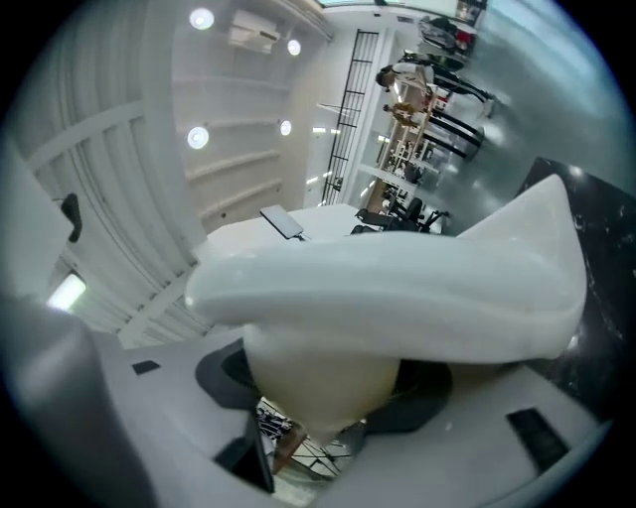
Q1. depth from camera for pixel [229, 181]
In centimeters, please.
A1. Depth: 521 cm.

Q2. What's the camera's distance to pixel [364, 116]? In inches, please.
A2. Close to 167 in.

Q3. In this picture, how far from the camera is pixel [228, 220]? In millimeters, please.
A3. 5846 mm, roughly.

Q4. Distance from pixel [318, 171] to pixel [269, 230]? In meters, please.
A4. That's roughly 5.18 m.

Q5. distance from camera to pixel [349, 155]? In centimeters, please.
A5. Looks like 541 cm.

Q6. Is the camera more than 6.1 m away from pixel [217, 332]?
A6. nope

